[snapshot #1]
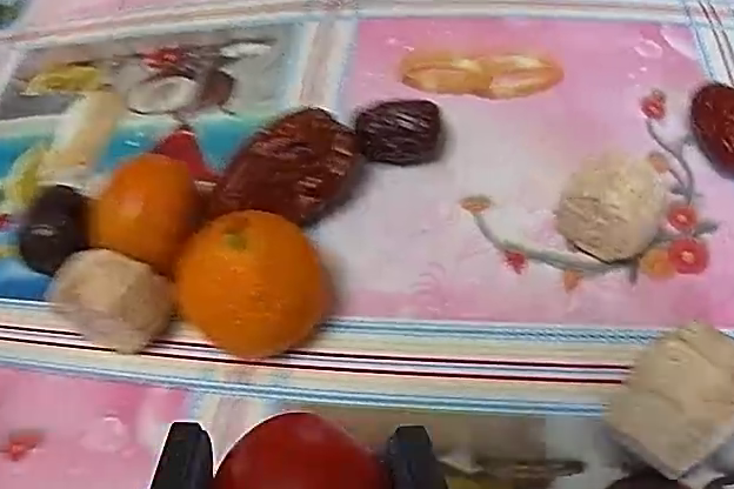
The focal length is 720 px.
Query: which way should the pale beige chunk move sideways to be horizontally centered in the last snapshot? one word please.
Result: left
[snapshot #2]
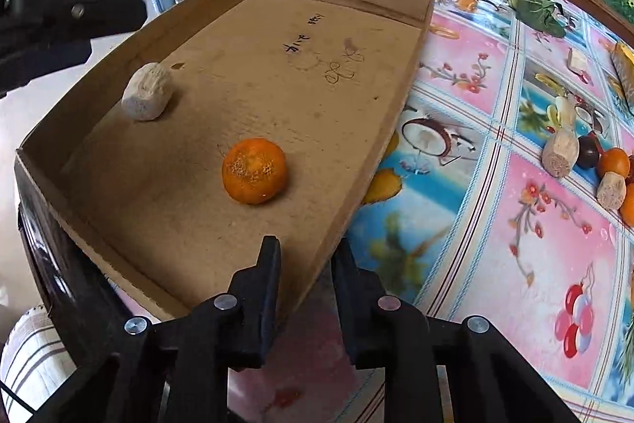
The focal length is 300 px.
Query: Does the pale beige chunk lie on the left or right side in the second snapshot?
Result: left
